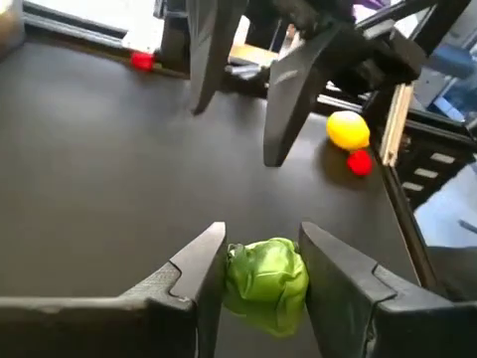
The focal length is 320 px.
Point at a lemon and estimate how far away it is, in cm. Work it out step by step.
Location: (346, 127)
Opposite edges: (327, 131), (369, 131)
Apparent size = 369 - 327 = 42 px
True size ≈ 6.1 cm
Depth = focal length · true size / apparent size = 320 · 6.1 / 42 = 46.5 cm
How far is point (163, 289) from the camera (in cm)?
6.2
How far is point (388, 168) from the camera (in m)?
0.508
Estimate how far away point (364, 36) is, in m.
0.175
